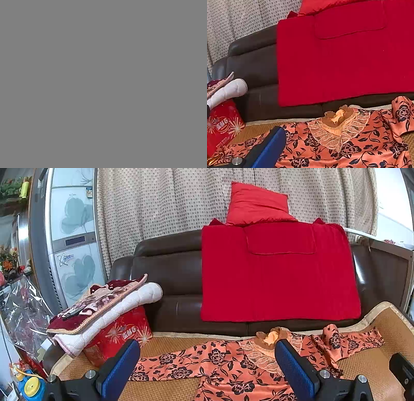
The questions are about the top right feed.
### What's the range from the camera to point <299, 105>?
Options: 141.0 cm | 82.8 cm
82.8 cm

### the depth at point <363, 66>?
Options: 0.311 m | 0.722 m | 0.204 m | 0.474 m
0.722 m

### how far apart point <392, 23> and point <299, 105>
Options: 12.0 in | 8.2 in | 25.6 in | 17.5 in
25.6 in

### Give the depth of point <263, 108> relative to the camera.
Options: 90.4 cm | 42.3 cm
90.4 cm

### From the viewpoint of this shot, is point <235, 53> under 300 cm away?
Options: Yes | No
Yes

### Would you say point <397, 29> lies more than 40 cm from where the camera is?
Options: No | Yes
Yes

